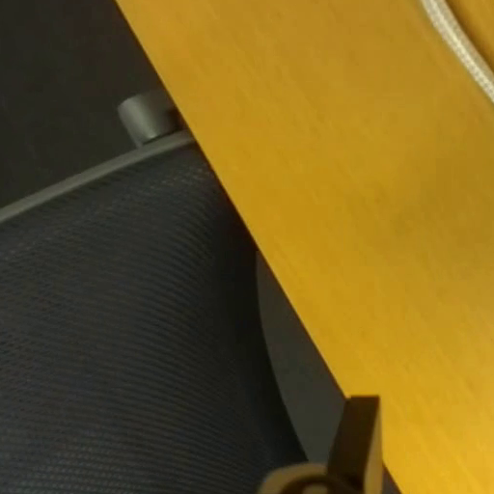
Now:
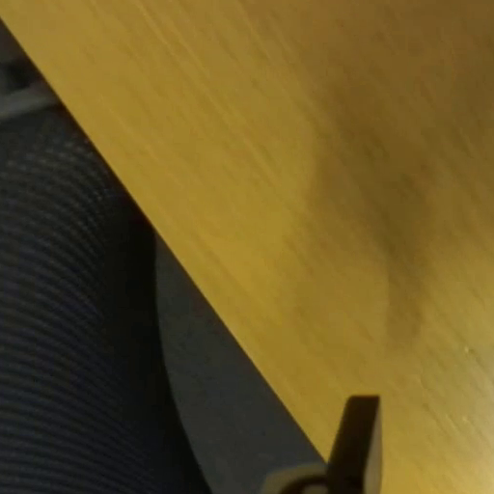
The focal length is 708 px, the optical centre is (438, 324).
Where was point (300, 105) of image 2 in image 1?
[340, 158]
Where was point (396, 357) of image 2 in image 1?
[391, 327]
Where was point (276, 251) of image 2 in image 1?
[321, 247]
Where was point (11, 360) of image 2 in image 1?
[153, 296]
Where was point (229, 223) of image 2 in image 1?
[293, 226]
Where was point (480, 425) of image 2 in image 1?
[443, 380]
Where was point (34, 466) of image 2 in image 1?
[161, 365]
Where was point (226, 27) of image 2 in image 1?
[299, 104]
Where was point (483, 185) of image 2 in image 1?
[450, 224]
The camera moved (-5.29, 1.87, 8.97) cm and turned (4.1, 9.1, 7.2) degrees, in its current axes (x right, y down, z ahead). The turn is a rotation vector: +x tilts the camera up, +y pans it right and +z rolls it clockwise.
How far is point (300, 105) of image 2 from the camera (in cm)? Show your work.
Same point in image 1: (340, 158)
Lens distortion: small
Without the rotation = (340, 158) rotated by (-4.1, -9.1, -7.2) degrees = (207, 226)
Shift in y = 226 - 105 = 121 px
Pixels from centre = 226 - 324 = -98 px
Depth = (focal length × move down - pixels from centre × move ahead) / shift = (708 × 1.87 - (-98) × 8.97) / 121 = (1323.96 - (-879.06)) / 121 = 2203.02 / 121 = 18.2 cm
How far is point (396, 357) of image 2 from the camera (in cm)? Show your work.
Same point in image 1: (391, 327)
Lens distortion: small
Without the rotation = (391, 327) rotated by (-4.1, -9.1, -7.2) degrees = (280, 392)
Shift in x = 280 - 396 = -116 px
Pixels from centre = 280 - 438 = -158 px
Depth = (focal length × move right - pixels from centre × move ahead) / shift = (708 × (-5.29) - (-158) × 8.97) / (-116) = (-3745.32 - (-1417.26)) / (-116) = -2328.06 / (-116) = 20.1 cm
